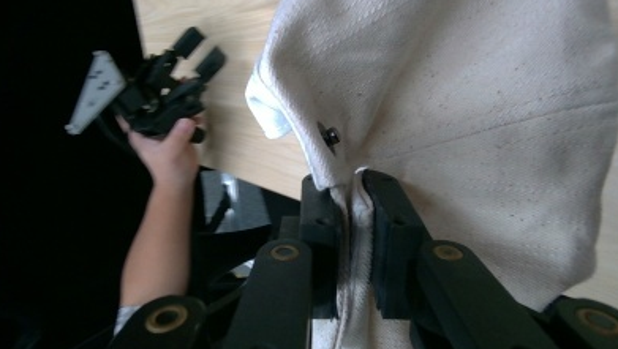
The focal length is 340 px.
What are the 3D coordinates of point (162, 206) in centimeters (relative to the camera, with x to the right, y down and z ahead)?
(-21.1, 4.6, 49.6)

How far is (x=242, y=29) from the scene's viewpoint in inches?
15.33

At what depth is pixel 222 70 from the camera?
0.434 metres

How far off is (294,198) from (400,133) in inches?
10.62

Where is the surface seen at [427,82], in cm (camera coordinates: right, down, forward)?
(5.6, -4.3, 15.9)

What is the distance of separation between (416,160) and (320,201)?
7.8 cm

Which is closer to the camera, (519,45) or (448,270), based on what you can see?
(448,270)

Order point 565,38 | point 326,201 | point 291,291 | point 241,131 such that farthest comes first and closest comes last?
point 241,131 → point 565,38 → point 326,201 → point 291,291

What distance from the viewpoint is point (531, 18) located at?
0.147 m

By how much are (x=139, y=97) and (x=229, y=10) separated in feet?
0.472

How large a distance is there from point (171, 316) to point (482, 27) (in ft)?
0.550

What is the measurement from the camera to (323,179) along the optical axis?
0.310ft

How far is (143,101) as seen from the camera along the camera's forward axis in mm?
402

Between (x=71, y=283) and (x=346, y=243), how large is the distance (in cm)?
98.7

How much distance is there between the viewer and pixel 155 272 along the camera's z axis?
512mm

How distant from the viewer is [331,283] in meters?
0.084

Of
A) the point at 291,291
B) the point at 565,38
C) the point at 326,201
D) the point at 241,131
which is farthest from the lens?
the point at 241,131

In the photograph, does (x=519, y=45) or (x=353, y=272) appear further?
(x=519, y=45)

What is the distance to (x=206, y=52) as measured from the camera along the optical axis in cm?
44.5

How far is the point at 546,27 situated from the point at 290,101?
0.413 feet

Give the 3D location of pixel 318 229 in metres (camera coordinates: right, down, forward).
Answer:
(0.002, 0.013, 0.082)

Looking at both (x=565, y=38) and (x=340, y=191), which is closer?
(x=340, y=191)

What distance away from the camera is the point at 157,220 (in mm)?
502
